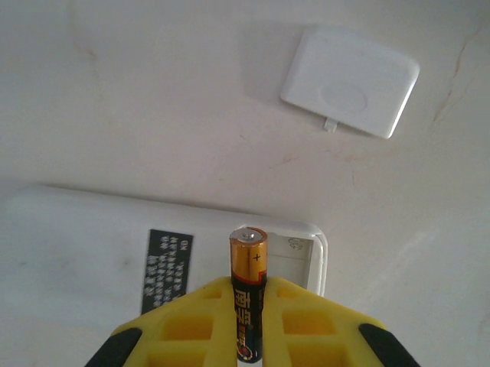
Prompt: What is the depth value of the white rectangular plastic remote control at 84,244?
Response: approx. 11.6 cm

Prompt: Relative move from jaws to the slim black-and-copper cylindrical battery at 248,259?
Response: left by 0.1 cm, up by 1.9 cm, back by 0.6 cm

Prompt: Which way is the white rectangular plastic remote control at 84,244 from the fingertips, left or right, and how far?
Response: left by 6.4 cm

